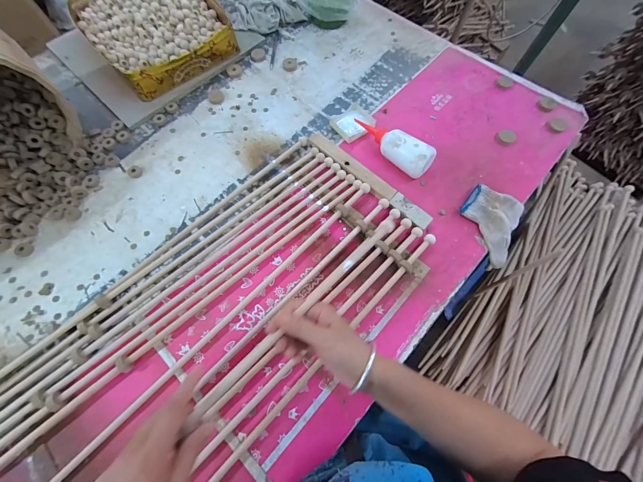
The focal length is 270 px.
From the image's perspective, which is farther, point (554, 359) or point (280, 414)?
point (554, 359)

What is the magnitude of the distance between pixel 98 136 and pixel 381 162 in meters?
0.592

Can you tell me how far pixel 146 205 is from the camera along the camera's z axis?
1.711 ft

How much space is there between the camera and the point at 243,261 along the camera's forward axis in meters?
0.478

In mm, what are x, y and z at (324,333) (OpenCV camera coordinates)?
(3, 108, 316)

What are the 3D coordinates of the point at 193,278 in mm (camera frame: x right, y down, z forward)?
(-220, 65, 467)

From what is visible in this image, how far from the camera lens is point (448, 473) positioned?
0.353 meters

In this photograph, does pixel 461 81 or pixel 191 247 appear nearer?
pixel 191 247

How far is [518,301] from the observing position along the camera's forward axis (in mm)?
633

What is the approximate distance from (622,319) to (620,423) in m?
0.208

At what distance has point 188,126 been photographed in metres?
0.590

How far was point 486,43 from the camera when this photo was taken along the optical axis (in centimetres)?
137.7

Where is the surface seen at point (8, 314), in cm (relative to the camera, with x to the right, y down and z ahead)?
(-51.1, 12.1, 44.2)

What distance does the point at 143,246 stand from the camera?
490mm

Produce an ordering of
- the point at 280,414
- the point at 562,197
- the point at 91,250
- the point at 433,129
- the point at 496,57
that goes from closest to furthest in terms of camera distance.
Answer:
the point at 280,414 → the point at 91,250 → the point at 433,129 → the point at 562,197 → the point at 496,57

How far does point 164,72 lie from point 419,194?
23.09 inches

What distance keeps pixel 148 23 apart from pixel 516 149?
857mm

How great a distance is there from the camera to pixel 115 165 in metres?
0.553

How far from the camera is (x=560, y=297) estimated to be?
24.94 inches

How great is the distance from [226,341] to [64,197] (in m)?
0.425

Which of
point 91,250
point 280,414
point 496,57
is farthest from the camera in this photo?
point 496,57

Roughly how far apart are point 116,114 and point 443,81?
29.05 inches

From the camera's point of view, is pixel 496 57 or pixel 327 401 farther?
pixel 496 57
